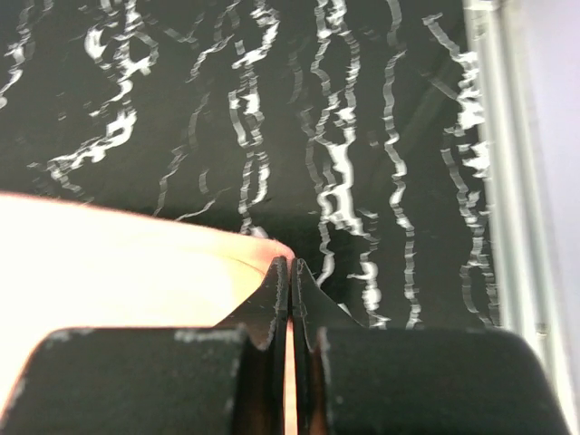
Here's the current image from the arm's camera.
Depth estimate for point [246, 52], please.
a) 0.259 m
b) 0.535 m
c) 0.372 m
a) 0.259 m

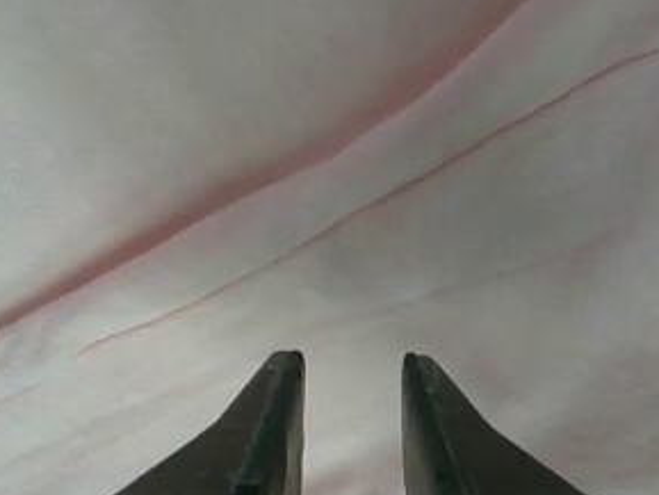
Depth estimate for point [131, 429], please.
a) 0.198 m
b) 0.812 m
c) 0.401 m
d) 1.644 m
a) 0.198 m

